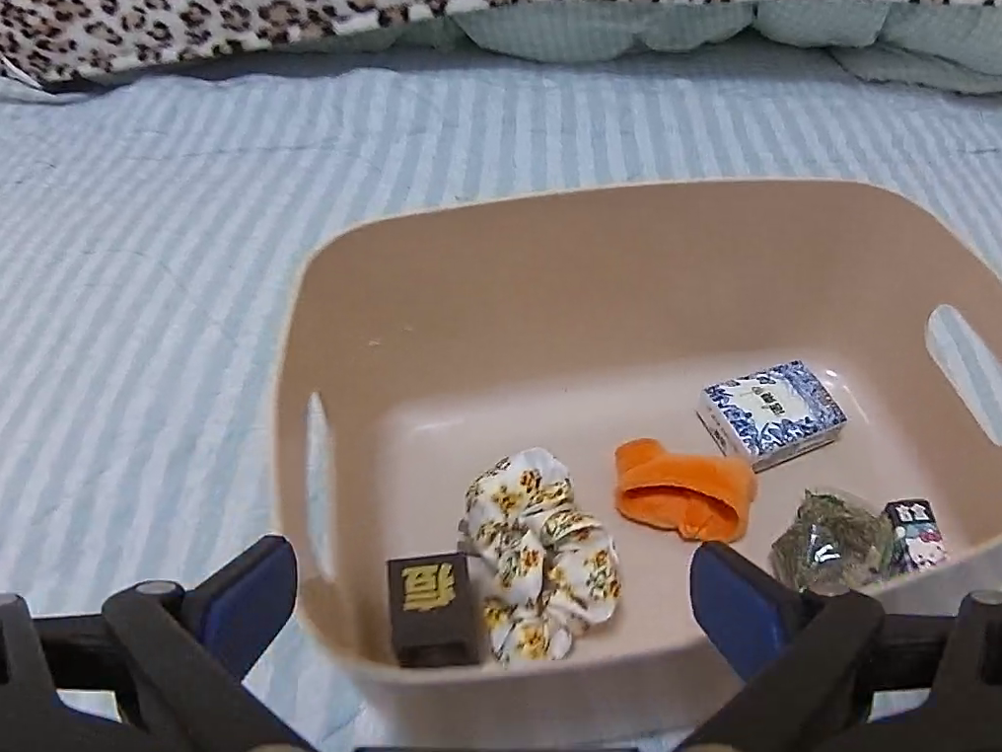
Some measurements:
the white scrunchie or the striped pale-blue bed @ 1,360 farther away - the striped pale-blue bed
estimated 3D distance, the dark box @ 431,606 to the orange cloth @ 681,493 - 124 millimetres
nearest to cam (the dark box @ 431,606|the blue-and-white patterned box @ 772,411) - the dark box
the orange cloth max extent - 62 millimetres
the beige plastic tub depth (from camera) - 327 millimetres
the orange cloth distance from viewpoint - 320 millimetres
